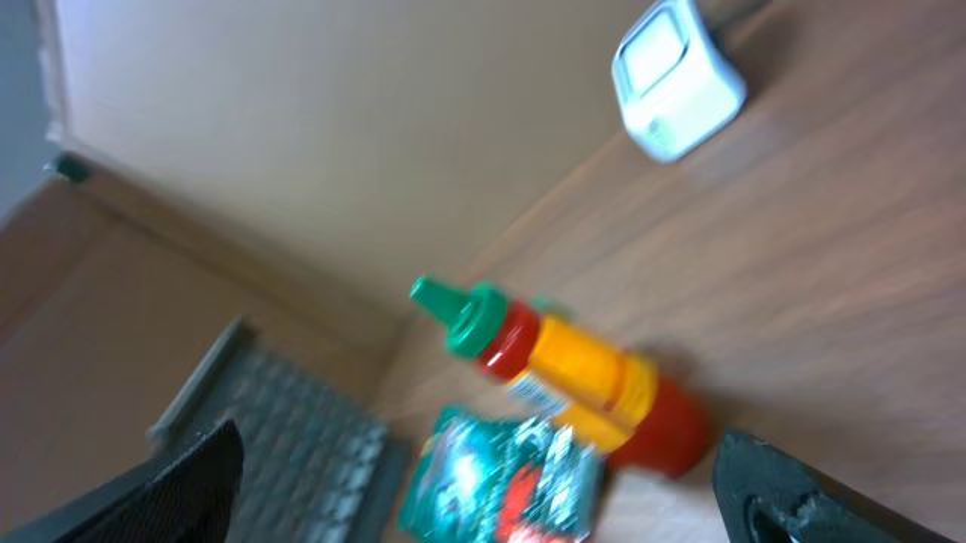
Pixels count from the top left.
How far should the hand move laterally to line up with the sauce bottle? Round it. 2 inches right
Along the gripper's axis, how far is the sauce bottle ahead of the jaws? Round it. 5 inches
